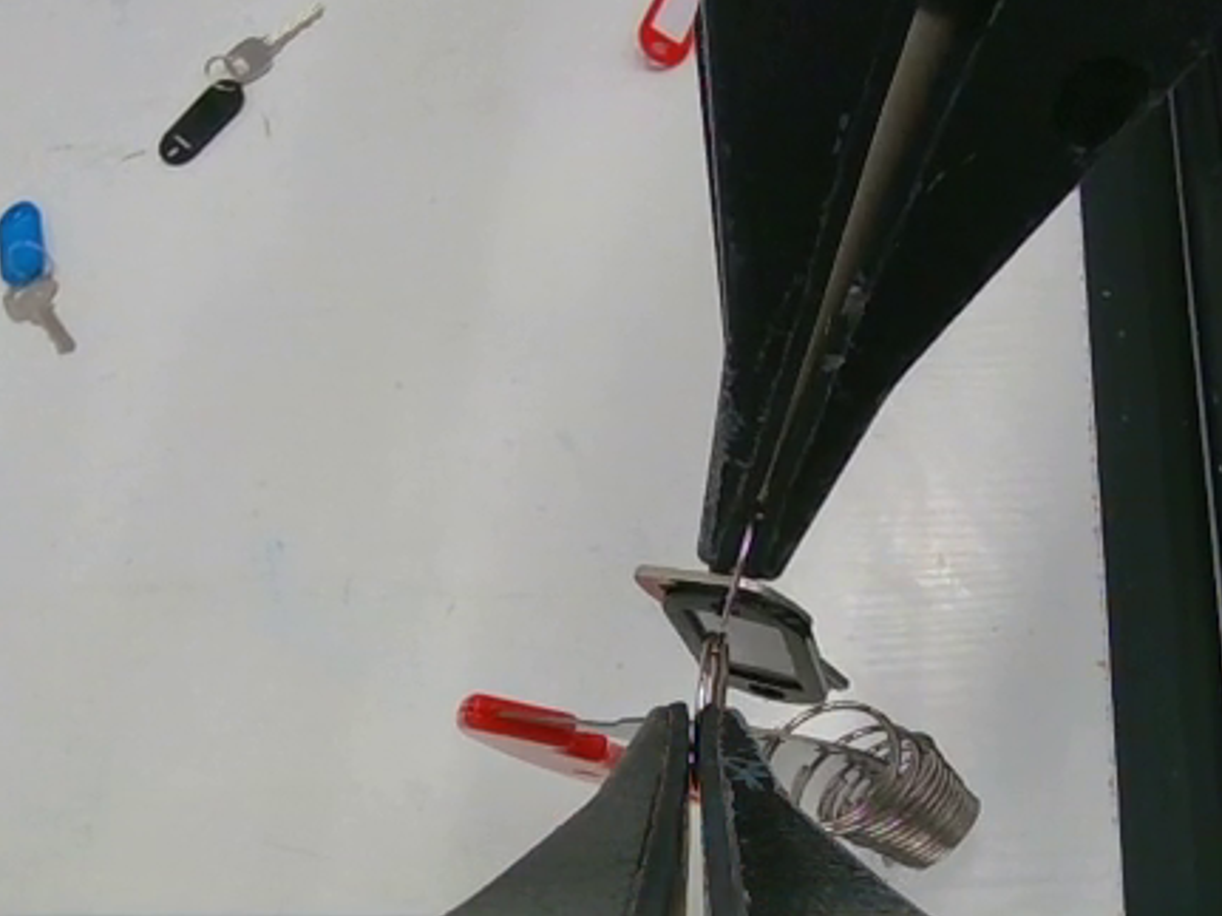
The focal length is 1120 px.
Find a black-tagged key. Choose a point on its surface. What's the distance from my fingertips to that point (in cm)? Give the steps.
Where the fingertips would meet: at (694, 733), depth ≈ 14.9 cm
Black-tagged key: at (211, 112), depth ≈ 50.0 cm
Ahead = object depth - fingertip depth = 50.0 - 14.9 = 35.1 cm
Right of the fingertips ≈ -22.3 cm
Down from the fingertips ≈ -24.0 cm
Total distance = sqrt(ahead^2 + right^2 + down^2) = sqrt(35.1^2 + (-22.3)^2 + (-24.0)^2) = 48.0 cm
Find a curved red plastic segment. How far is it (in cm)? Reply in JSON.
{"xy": [664, 35], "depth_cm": 45.4}
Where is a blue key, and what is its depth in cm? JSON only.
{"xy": [24, 259], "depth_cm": 49.3}
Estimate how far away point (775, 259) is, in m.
0.116
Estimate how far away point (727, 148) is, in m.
0.108
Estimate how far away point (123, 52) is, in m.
0.531
